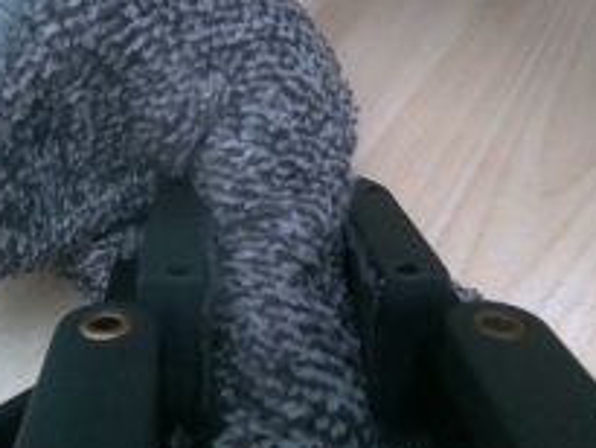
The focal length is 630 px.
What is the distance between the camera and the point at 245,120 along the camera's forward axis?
0.280 ft

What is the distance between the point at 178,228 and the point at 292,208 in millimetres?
15

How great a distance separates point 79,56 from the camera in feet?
0.242

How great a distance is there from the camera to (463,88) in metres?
0.160

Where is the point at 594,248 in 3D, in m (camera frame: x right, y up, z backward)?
(0.067, -0.005, -0.157)

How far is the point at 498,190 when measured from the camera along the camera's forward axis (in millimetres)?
154

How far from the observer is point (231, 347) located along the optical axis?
0.077m

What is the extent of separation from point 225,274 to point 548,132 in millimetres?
112

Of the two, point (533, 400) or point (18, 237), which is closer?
point (533, 400)

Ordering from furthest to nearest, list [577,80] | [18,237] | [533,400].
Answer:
[577,80] → [18,237] → [533,400]

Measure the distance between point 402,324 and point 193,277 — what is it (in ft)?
0.082

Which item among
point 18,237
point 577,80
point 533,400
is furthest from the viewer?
point 577,80

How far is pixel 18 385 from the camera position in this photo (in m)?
0.111

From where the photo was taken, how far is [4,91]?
7.1 centimetres

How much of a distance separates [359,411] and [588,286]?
0.313ft

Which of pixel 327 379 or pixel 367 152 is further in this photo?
pixel 367 152

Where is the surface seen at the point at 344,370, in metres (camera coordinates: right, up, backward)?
(0.005, -0.018, -0.079)

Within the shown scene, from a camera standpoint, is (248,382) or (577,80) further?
(577,80)

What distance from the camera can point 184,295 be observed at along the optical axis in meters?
0.071

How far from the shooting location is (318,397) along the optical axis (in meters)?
0.075

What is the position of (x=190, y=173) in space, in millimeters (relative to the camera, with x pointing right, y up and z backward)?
(-15, 7, -88)

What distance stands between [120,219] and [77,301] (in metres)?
0.030

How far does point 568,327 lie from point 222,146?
0.099 metres
